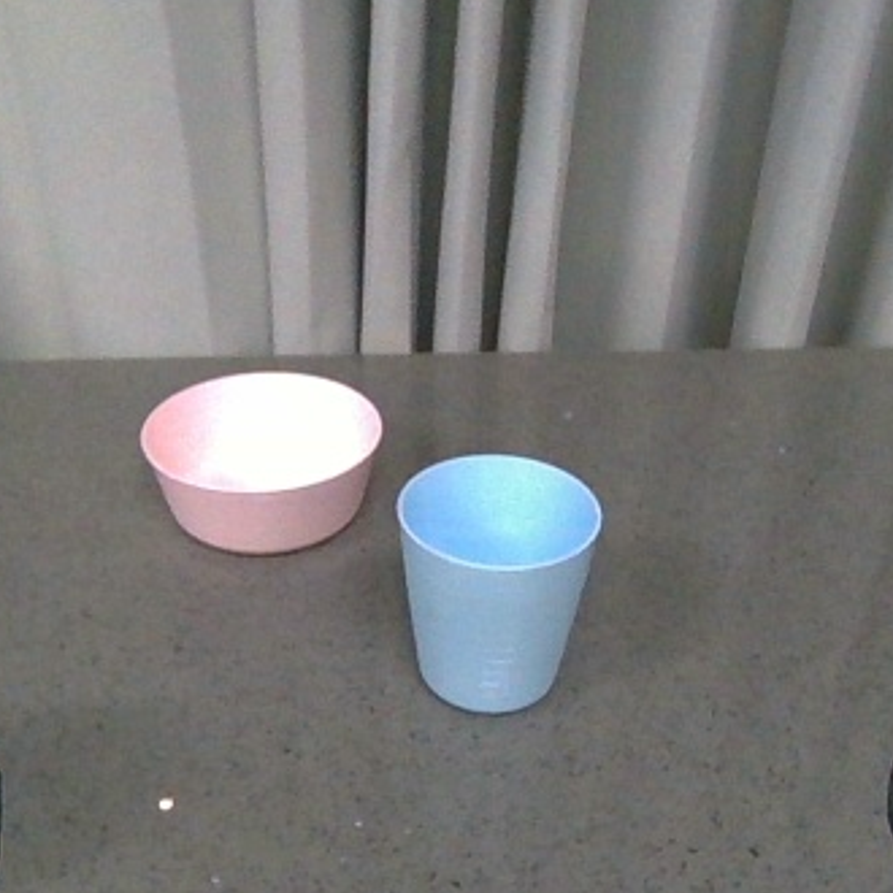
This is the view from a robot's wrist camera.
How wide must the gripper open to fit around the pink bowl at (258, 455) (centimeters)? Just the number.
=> 11.4
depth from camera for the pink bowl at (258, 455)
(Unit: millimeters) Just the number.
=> 594
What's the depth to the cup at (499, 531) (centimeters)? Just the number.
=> 44.7
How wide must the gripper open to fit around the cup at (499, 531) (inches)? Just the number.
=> 2.6
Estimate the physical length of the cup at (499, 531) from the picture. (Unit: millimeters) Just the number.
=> 104
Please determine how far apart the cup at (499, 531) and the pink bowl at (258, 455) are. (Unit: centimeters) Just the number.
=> 18.9
